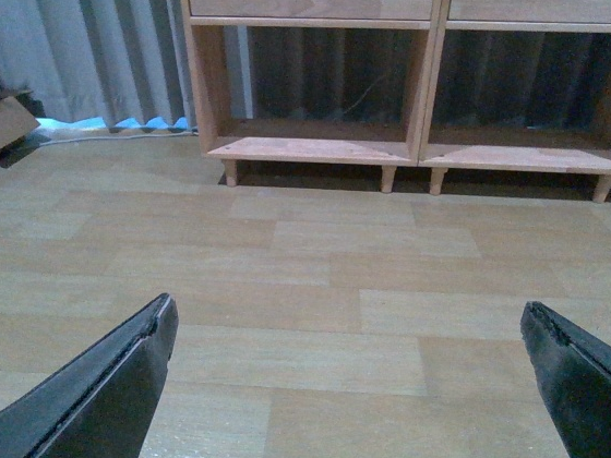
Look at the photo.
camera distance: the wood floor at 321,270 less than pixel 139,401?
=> Nope.
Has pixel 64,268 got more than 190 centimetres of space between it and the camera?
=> Nope.
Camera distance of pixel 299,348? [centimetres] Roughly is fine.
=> Estimated at 77 centimetres.
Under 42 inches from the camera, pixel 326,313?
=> Yep.
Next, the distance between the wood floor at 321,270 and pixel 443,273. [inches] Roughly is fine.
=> About 11 inches, straight-line.
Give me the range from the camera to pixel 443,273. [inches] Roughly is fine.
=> Roughly 38 inches.
